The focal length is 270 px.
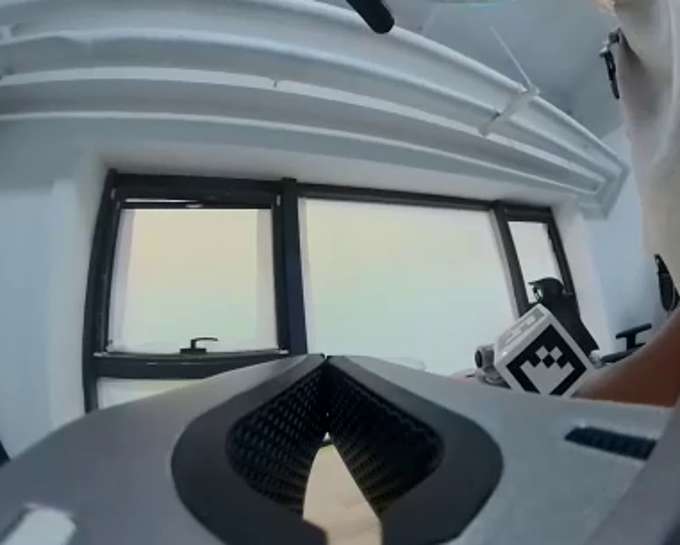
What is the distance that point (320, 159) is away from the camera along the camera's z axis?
1.199 meters

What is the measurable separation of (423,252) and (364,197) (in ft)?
1.679

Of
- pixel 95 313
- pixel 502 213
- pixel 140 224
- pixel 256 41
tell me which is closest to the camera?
pixel 256 41

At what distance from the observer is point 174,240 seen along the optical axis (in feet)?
3.822

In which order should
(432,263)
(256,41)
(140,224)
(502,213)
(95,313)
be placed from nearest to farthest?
(256,41), (95,313), (140,224), (432,263), (502,213)

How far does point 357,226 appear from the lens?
5.061 feet

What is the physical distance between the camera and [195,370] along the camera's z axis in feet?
3.511

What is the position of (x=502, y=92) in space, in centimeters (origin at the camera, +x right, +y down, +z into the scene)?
(83.3, -86.3, 104.9)

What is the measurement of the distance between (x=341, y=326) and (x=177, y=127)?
3.980ft

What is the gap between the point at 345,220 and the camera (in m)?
1.522

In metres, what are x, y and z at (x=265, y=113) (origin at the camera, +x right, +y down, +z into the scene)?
(-0.351, -0.732, 1.089)

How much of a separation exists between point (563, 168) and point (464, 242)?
139.3 centimetres

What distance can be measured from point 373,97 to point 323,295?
991mm

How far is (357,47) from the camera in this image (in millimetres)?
836

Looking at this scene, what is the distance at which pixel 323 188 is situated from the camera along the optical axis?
4.798ft

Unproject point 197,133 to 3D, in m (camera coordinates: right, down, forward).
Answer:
(-0.613, -0.576, 0.963)

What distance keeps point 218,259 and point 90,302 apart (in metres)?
0.610

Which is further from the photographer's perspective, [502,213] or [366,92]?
[502,213]

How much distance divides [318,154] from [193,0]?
0.791 metres

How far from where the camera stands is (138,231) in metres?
1.104

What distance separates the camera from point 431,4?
142.8 centimetres

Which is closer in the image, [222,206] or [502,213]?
[222,206]

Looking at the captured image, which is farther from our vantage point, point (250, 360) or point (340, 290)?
point (340, 290)
